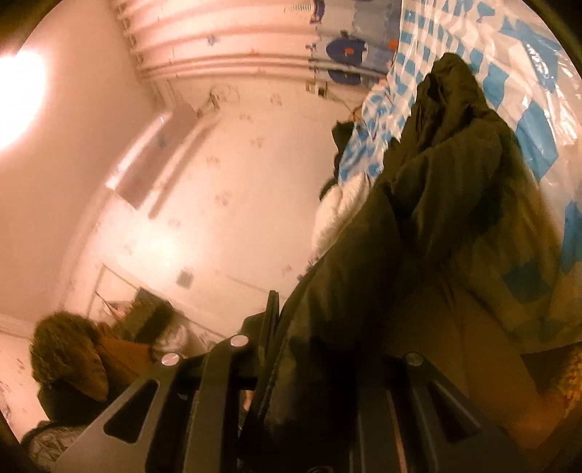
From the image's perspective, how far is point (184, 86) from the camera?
4.852 ft

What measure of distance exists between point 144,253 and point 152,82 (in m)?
1.637

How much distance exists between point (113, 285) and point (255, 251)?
104.6 cm

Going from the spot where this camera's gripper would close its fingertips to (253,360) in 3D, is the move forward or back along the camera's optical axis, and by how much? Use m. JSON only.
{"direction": "back", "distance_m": 0.054}

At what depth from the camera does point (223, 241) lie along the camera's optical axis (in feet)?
4.024

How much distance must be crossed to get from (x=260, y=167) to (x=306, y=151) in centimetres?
34.3

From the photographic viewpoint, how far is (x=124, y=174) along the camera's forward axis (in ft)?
3.540

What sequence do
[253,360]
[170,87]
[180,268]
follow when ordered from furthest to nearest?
[170,87] → [180,268] → [253,360]

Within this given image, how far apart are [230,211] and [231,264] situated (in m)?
0.329

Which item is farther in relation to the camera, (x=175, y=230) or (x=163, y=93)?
(x=163, y=93)

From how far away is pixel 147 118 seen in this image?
1.582 m

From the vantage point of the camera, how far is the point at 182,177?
1408 mm

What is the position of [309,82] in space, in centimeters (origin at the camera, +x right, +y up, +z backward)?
(12.1, 113.4, -127.6)

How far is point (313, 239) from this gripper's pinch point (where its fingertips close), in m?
0.863

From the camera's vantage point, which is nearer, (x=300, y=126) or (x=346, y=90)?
(x=346, y=90)

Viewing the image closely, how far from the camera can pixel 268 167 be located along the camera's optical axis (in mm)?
1420

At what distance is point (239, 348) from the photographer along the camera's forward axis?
0.077 metres

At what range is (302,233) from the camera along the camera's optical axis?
1.235 m

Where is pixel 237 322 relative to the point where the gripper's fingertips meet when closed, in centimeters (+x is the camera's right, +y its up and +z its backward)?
(-28.3, -36.8, -94.7)

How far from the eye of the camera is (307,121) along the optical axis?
62.15 inches

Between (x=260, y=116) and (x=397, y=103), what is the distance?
1217 mm

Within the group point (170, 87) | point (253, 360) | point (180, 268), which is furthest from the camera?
point (170, 87)

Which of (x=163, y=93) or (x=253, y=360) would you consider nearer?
(x=253, y=360)

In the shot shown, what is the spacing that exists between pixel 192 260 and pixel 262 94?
1365 millimetres

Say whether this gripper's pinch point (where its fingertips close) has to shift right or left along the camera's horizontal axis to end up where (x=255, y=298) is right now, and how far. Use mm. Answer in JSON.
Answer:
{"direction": "left", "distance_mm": 191}

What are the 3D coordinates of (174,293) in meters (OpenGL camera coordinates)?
(-0.667, -0.279, -1.120)

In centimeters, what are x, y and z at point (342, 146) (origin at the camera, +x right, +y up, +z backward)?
(26.3, 51.0, -108.1)
